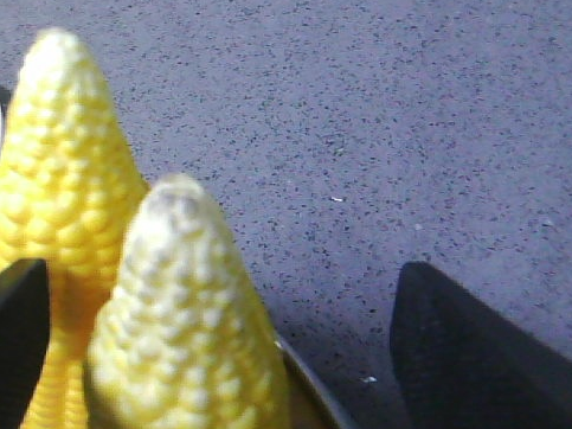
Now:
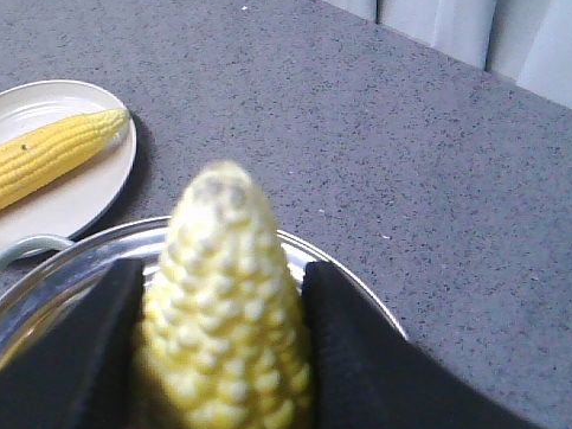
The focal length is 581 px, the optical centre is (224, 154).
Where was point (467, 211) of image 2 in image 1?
[441, 145]
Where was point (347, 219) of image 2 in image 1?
[285, 184]
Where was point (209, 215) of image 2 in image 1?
moved
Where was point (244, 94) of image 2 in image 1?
[145, 43]
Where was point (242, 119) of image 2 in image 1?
[144, 75]
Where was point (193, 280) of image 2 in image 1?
moved
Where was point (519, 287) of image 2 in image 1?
[526, 240]
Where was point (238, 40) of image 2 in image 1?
out of view
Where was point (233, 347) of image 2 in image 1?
moved
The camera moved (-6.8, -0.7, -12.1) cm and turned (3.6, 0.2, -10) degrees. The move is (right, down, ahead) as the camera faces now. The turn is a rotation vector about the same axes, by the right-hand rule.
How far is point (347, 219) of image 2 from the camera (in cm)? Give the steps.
Same point in image 1: (285, 184)
Lens distortion: small
With the camera's turn undone = (285, 184) rotated by (-3.6, -0.2, 10) degrees = (274, 231)
Disparity in x = 274 − 347 = -73 px
Pixels from centre = 274 − 224 = 50 px
Depth = (focal length × move right − pixels from centre × move ahead) / disparity = (581 × (-6.8) − 50 × (-12.1)) / (-73) = (-3950.8 − (-605)) / (-73) = -3345.8 / (-73) = 45.8 cm
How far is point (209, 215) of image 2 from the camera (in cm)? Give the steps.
Same point in image 1: it moved, so can't triangulate
Estimated depth ≈ 8.7 cm
